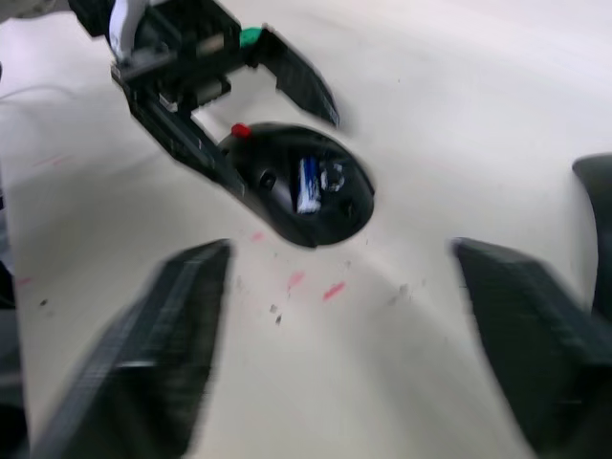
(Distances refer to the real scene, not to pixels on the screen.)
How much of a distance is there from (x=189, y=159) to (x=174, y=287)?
0.456ft

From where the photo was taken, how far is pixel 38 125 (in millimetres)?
357

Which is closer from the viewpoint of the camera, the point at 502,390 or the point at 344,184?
the point at 502,390

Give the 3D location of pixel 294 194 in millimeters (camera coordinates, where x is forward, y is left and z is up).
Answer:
(197, 6, 17)

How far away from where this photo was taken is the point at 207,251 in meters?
0.087

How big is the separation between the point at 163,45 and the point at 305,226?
4.72 inches

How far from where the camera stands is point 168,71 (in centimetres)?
19.7

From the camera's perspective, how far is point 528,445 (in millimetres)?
69

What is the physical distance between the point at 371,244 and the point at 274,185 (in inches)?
2.41

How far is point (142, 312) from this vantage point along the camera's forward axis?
2.46 inches

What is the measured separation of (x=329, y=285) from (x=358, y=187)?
0.182ft

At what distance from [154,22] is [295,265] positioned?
0.477ft

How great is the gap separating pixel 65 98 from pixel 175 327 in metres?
0.424

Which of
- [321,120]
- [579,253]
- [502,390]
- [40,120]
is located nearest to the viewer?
[502,390]

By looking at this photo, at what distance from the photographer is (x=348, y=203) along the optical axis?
0.201 m

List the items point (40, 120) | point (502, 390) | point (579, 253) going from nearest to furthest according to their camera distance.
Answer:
point (502, 390) < point (579, 253) < point (40, 120)

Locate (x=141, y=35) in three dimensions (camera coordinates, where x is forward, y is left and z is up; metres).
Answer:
(0.195, 0.087, 0.101)

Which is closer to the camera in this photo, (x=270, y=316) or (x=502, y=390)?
(x=502, y=390)

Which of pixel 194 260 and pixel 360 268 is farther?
pixel 360 268

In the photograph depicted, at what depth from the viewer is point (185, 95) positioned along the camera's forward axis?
211 millimetres

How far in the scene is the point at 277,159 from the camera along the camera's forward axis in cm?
20.6

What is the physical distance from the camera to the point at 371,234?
0.687ft

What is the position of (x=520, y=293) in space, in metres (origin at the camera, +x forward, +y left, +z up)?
(0.069, -0.040, -0.012)
